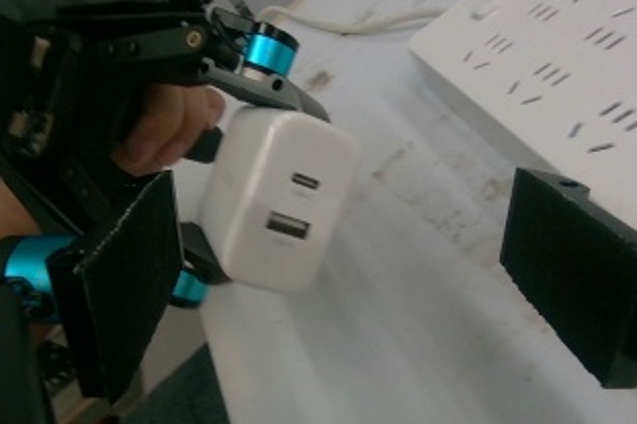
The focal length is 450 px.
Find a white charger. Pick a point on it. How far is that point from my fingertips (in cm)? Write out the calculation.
Where the fingertips would meet: at (341, 246), depth: about 11.2 cm
White charger: at (267, 257), depth: about 14.5 cm
Forward = object depth - fingertip depth = 14.5 - 11.2 = 3.3 cm
Right of the fingertips: about -2.2 cm
Down from the fingertips: about 0.5 cm
Straight-line distance = sqrt(forward^2 + right^2 + down^2) = sqrt(3.3^2 + (-2.2)^2 + 0.5^2) = 4.0 cm
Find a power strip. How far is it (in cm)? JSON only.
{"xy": [586, 64], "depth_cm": 18.8}
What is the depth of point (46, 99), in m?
0.165
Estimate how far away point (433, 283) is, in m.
0.204
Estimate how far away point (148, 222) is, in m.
0.094
